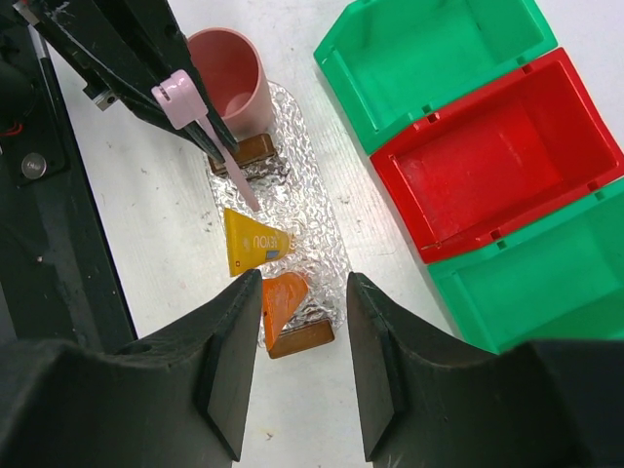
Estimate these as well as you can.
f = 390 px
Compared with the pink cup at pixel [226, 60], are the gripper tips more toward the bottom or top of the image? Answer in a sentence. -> The gripper tips are nearer the bottom of the image than the pink cup at pixel [226, 60].
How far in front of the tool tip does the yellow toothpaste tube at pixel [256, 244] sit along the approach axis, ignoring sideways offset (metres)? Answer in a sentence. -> In the pointing direction, the distance still to close between the jaws and the yellow toothpaste tube at pixel [256, 244] is 0.097 m.
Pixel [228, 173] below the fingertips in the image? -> No.
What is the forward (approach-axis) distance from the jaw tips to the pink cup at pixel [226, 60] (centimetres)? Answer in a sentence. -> The approach-axis offset between the TCP and the pink cup at pixel [226, 60] is 27.2 cm.
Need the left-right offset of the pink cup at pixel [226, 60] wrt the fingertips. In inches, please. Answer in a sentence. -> To be in line with the pink cup at pixel [226, 60], the fingertips should slide 3.0 in to the left.
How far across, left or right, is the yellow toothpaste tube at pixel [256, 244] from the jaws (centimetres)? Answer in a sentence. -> The side-to-side move that centers the gripper on the yellow toothpaste tube at pixel [256, 244] is 3.7 cm to the left.
